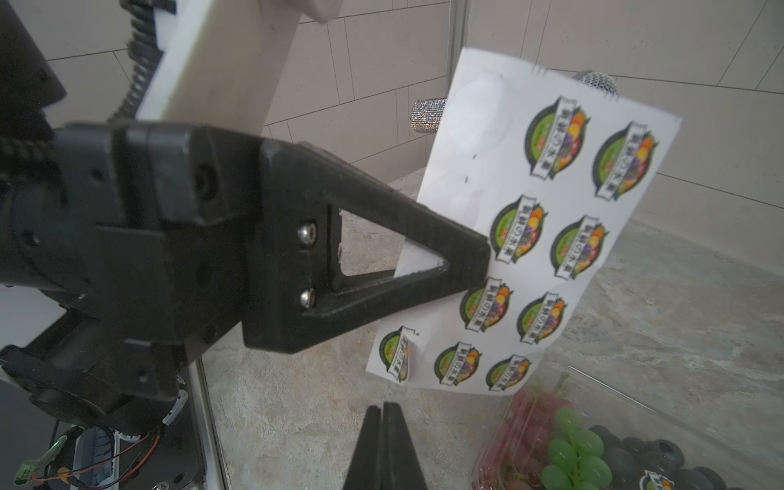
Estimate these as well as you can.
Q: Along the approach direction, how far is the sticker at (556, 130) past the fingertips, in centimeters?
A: 3.5 cm.
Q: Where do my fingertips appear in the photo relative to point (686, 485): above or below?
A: Above.
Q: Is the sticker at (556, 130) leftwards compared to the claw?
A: no
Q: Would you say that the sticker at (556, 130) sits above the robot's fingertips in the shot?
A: Yes.
